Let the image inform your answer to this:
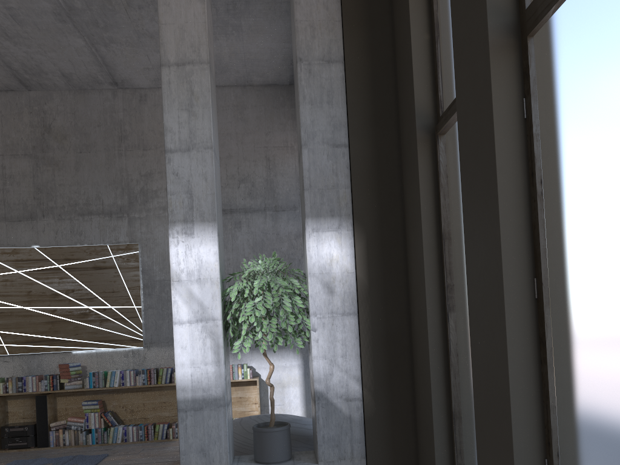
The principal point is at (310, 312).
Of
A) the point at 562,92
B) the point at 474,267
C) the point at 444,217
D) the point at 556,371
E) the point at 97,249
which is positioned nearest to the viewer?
the point at 562,92

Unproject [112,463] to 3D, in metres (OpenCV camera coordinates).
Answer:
(-2.35, 1.80, 6.34)

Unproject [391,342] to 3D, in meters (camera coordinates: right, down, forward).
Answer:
(0.69, 0.25, 4.52)

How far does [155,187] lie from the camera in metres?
7.79

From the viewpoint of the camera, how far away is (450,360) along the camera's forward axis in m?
3.97

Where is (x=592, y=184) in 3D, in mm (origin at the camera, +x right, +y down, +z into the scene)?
(1184, -535, 2226)

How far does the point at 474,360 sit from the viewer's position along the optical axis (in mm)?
3105

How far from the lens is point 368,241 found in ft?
14.9

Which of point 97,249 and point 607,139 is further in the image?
point 97,249

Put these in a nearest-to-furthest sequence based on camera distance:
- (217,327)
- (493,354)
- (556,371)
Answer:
(556,371) < (493,354) < (217,327)

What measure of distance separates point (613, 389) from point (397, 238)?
2.61 m

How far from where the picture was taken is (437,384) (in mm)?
4030

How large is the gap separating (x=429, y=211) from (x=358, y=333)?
1165mm

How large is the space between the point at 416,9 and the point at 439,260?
1.94m

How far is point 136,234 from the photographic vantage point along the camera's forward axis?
776cm

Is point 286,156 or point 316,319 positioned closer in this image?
point 316,319

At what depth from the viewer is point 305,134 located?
14.8 feet

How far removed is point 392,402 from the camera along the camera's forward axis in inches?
178

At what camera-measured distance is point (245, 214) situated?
7866mm

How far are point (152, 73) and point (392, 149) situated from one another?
447cm

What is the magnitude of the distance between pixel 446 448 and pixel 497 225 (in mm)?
1986

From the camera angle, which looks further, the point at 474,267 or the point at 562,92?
the point at 474,267

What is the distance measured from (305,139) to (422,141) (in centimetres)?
102
